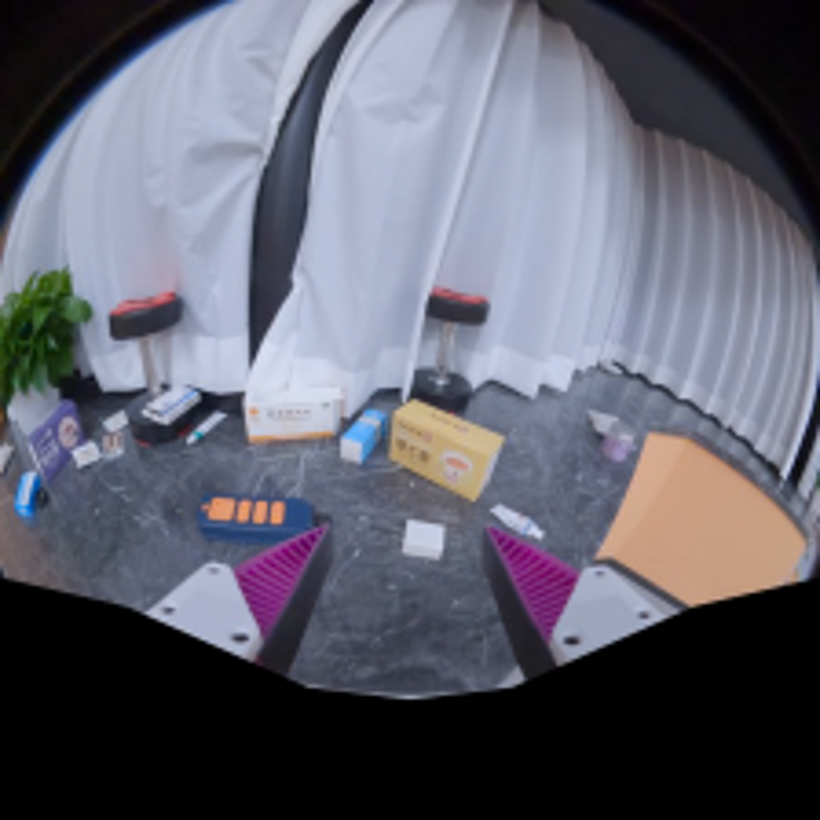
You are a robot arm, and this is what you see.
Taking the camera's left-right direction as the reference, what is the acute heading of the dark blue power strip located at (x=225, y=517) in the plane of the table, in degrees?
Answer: About 12°.
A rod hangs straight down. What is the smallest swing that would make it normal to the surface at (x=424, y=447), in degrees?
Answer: About 89°.
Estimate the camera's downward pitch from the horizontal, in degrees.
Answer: About 28°.
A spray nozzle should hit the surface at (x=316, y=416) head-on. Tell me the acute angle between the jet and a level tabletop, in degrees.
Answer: About 1°.
